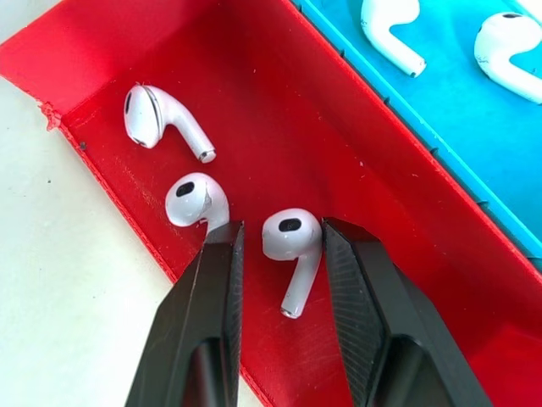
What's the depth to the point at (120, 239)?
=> about 12.0 cm
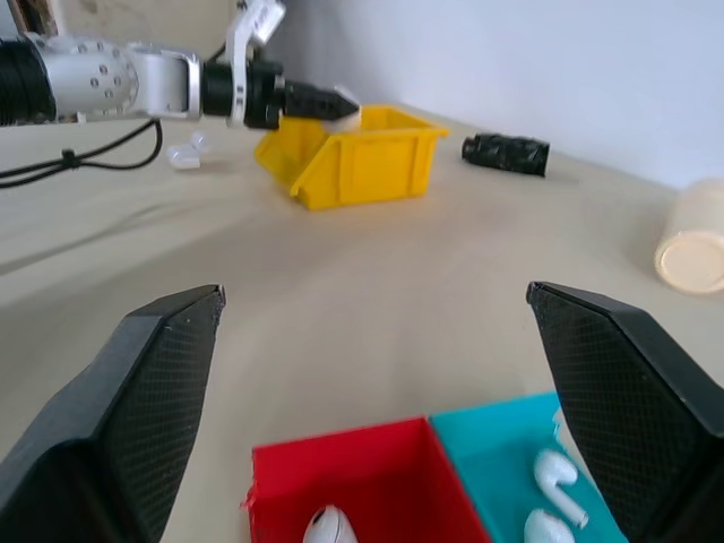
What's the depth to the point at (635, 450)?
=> about 6.6 cm
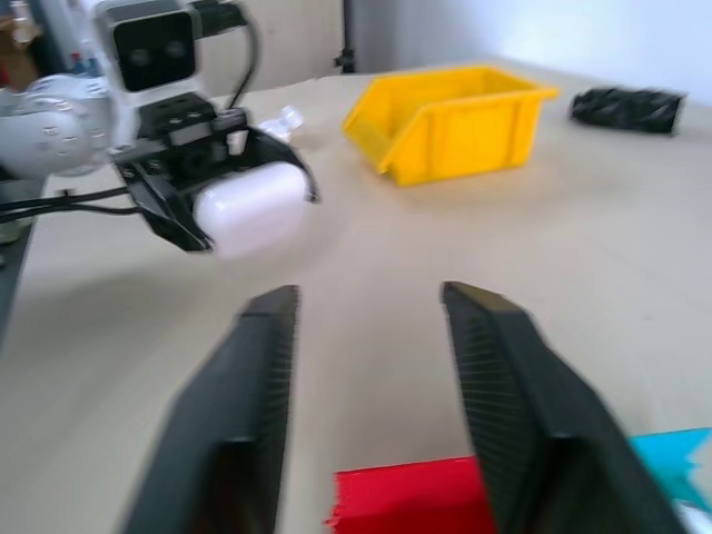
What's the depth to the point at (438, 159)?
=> about 40.8 cm
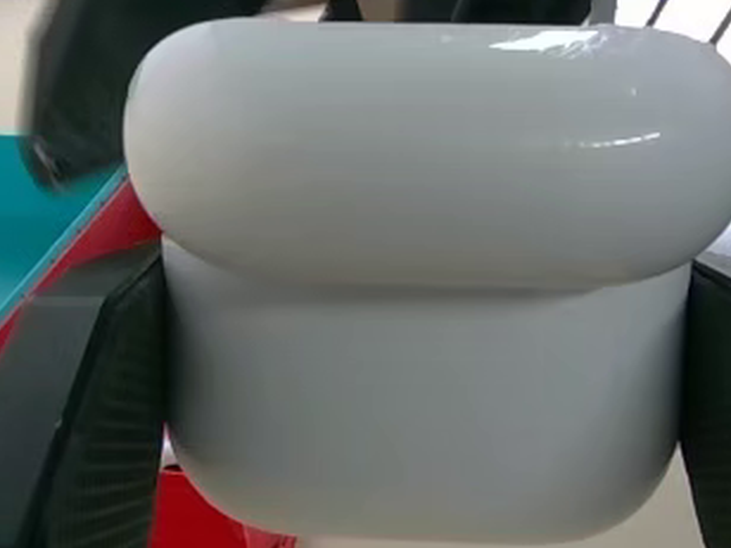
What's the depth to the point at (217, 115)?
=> about 7.6 cm
